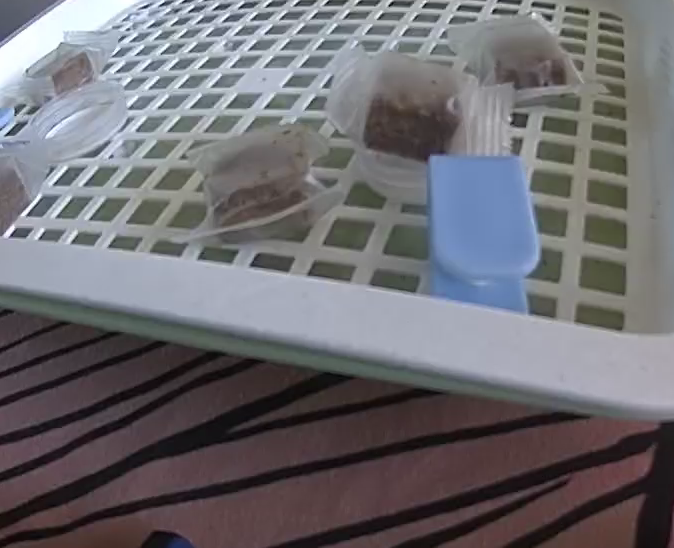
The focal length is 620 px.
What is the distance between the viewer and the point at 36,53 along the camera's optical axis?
0.28 metres

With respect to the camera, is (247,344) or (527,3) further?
(527,3)

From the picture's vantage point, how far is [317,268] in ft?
0.48

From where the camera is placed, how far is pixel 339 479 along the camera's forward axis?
12.1 cm

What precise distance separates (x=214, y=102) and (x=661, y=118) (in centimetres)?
15.4

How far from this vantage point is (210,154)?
6.16 inches

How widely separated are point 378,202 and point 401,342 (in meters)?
0.07

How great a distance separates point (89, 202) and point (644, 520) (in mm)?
177

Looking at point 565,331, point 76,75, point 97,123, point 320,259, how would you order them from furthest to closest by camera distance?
1. point 76,75
2. point 97,123
3. point 320,259
4. point 565,331

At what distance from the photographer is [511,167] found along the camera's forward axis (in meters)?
0.12

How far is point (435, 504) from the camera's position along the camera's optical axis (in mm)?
113

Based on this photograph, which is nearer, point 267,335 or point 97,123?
point 267,335

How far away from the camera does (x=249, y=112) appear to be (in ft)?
0.68

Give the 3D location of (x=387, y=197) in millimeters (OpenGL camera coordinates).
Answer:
(13, 20, -159)

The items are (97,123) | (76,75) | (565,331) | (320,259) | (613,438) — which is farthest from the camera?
(76,75)

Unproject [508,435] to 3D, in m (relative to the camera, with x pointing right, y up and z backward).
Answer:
(0.035, -0.034, -0.121)

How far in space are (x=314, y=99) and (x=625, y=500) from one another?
162 millimetres

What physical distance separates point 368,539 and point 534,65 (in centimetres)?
14.3

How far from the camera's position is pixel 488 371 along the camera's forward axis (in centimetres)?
9.1

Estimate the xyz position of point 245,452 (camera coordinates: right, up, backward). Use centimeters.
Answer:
(-2.1, -3.8, -12.9)

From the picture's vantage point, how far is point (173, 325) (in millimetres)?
110

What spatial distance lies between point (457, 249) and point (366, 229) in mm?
46

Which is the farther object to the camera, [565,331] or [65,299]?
[65,299]
